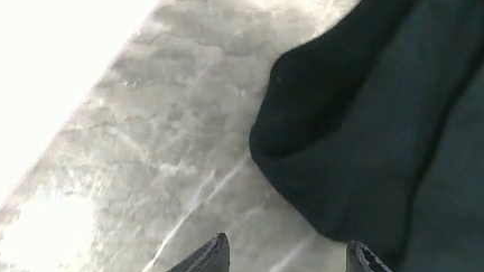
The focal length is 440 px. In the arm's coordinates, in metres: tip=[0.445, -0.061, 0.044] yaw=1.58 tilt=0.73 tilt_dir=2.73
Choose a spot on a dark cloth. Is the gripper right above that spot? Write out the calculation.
Dark cloth: at (468, 130)
Where the gripper would land: (263, 224)
Offset right in the image ≈ 0.087 m
Offset up in the image ≈ 0.038 m
Image right, in the arm's axes = (cos(yaw), sin(yaw)) = (cos(1.58), sin(1.58)) = (-0.009, 1.000)
Image up, in the arm's axes = (-sin(yaw), cos(yaw)) = (-1.000, -0.009)
Move = offset right × image right + offset up × image up = 0.087 × (-0.009, 1.000) + 0.038 × (-1.000, -0.009) = (-0.039, 0.087) m
New position = tip + move = (0.445, -0.061) + (-0.039, 0.087) = (0.406, 0.026) m
Length of the move = √((-0.039)² + 0.087²) = 0.095 m
Lined up (within 0.02 m)? 0.095 ≥ 0.02, so no
